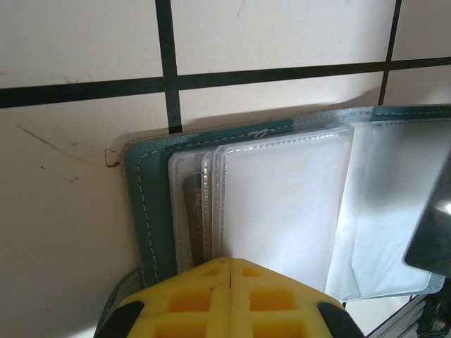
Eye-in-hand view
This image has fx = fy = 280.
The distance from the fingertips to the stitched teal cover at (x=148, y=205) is 4 centimeters.
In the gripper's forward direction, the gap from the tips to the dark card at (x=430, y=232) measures 5 centimeters.
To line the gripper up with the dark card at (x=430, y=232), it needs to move 10 centimeters to the right.
